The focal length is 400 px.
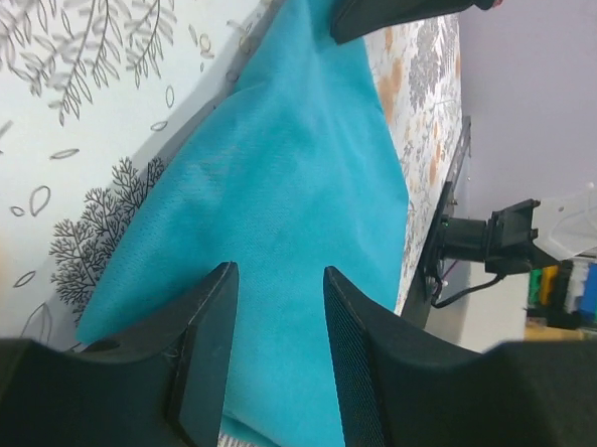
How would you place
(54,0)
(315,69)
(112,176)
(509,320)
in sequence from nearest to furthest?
(54,0)
(112,176)
(315,69)
(509,320)

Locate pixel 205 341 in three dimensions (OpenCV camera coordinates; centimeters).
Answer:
(-2.1, 2.7, 9.0)

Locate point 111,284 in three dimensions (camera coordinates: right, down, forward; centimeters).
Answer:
(-5.4, 1.8, 11.1)

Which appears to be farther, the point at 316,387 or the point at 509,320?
the point at 509,320

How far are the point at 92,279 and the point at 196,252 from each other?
1.38 inches

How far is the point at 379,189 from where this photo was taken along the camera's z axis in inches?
11.27

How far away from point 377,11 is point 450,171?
0.498 metres

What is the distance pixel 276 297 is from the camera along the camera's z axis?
183 mm

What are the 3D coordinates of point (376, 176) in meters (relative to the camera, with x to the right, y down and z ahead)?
(0.054, -0.033, 0.281)

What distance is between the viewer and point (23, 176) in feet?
0.334

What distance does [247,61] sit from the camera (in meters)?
0.180

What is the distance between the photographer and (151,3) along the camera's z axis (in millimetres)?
132

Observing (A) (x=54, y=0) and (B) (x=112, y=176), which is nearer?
(A) (x=54, y=0)

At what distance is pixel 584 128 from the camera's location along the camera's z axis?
688 mm

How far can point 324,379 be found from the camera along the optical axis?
0.700 ft

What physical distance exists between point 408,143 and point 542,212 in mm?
209

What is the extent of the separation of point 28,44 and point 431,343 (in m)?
0.122

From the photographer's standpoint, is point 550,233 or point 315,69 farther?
point 550,233

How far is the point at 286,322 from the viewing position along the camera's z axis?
18.9 centimetres

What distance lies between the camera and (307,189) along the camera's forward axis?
0.196 meters

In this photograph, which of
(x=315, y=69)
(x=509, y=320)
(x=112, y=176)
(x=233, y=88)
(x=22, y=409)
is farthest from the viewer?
(x=509, y=320)

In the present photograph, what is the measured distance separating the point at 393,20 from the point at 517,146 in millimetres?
658

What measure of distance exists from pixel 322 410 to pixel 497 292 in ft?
10.164
